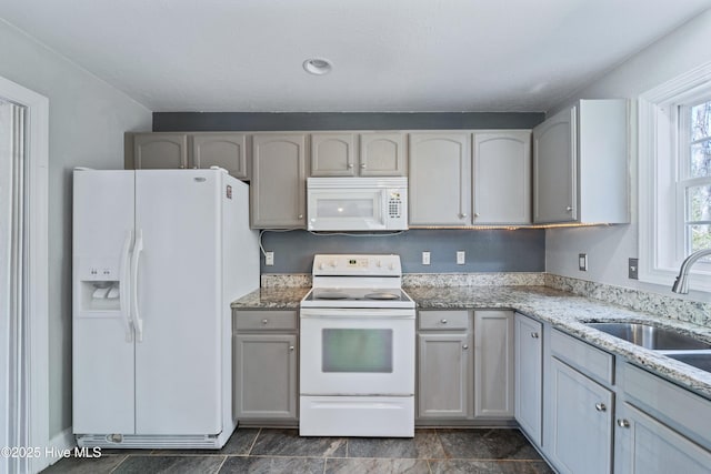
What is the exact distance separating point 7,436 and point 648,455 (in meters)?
2.92

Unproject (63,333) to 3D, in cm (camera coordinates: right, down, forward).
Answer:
(-174, 58, 194)

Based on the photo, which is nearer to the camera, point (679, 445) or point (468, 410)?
point (679, 445)

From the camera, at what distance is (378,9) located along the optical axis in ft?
4.99

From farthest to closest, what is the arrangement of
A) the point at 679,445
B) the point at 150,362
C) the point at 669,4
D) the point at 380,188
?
the point at 380,188, the point at 150,362, the point at 669,4, the point at 679,445

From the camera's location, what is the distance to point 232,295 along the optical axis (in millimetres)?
2158

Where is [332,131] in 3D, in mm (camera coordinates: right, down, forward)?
(-176, -816, 2512)

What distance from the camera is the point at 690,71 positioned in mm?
1587

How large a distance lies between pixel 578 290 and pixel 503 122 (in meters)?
1.47

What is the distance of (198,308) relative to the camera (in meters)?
1.93

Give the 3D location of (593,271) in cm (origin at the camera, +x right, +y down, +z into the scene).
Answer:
(162, 23, 221)

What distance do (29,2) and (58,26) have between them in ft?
0.53

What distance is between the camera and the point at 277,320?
2.13 meters

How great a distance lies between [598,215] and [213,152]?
8.73ft

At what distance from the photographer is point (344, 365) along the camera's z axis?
6.81 ft

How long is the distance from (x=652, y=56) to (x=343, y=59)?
172 centimetres

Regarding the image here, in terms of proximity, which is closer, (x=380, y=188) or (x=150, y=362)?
(x=150, y=362)

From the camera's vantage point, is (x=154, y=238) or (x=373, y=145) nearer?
(x=154, y=238)

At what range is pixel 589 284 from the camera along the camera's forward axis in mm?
2240

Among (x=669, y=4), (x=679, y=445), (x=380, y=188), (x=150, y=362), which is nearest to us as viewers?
(x=679, y=445)

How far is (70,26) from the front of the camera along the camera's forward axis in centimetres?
166

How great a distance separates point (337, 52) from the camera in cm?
188

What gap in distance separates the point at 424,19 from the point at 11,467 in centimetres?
311
